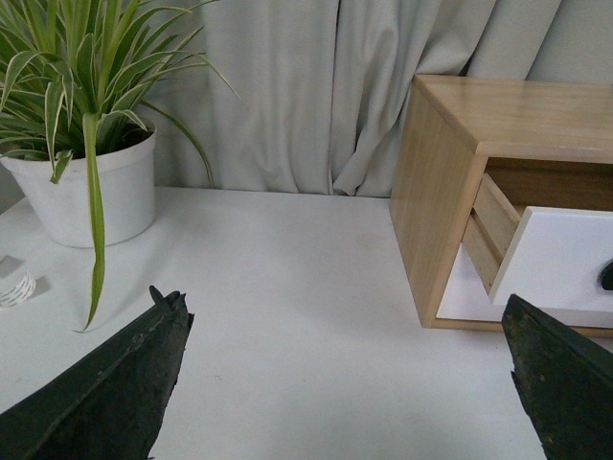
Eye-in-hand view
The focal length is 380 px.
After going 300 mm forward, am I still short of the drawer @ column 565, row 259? No.
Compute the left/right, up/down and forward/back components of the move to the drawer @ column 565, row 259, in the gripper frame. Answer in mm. Right 159 mm / down 70 mm / forward 127 mm.
